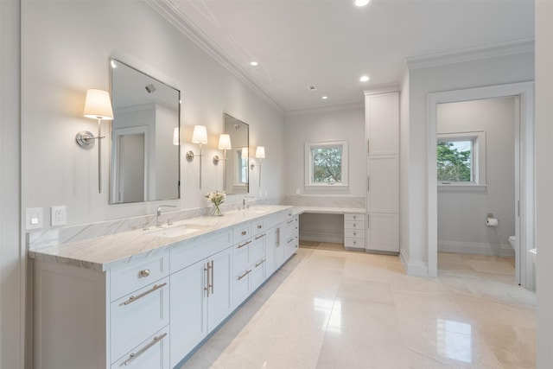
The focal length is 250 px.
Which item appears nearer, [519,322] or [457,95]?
[519,322]

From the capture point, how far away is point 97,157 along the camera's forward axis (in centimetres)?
176

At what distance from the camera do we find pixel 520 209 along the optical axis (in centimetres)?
302

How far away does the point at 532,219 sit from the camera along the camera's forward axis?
9.71 feet

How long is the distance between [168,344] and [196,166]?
1716 millimetres

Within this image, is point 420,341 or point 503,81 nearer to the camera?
point 420,341

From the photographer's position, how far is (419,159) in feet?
11.0

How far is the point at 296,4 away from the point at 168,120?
63.0 inches

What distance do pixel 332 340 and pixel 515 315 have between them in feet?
6.01

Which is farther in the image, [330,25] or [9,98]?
[330,25]

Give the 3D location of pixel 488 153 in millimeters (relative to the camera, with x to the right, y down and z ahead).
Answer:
(3597, -527, 4227)

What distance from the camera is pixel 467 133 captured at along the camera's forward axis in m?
4.32

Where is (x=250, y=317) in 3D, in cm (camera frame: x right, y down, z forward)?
(-25, 126, 236)

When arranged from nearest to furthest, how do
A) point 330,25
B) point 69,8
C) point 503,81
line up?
point 69,8, point 330,25, point 503,81

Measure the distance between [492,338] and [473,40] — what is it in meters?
3.09

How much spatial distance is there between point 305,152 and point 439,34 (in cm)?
304

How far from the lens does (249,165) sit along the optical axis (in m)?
3.98

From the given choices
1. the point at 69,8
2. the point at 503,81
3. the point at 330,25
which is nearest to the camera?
the point at 69,8

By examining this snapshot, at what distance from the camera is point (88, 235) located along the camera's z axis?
167 centimetres

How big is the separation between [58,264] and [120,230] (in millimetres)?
582

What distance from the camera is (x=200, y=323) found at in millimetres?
1870

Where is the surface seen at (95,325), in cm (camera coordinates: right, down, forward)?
(-88, 69, 122)

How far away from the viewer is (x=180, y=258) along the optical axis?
166cm
